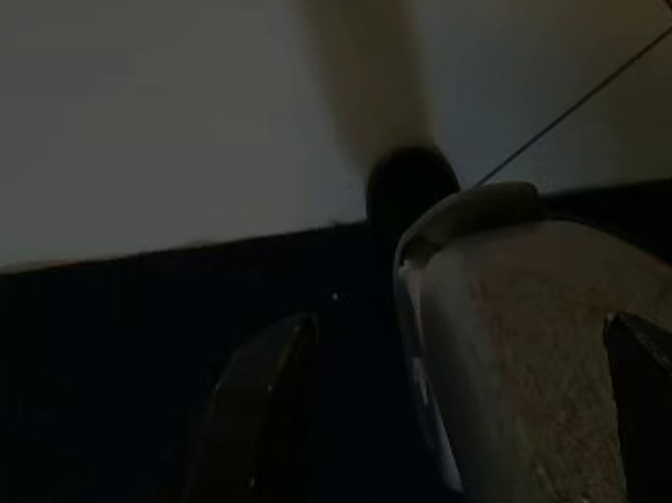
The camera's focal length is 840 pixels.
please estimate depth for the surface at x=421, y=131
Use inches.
22.7 in
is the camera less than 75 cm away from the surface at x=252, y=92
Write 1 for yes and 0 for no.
1
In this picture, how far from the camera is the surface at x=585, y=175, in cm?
57.5 cm
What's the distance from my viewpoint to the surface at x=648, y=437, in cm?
9.3 cm
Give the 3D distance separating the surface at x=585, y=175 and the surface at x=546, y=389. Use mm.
466 mm
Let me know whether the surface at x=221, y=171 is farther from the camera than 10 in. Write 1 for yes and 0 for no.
1
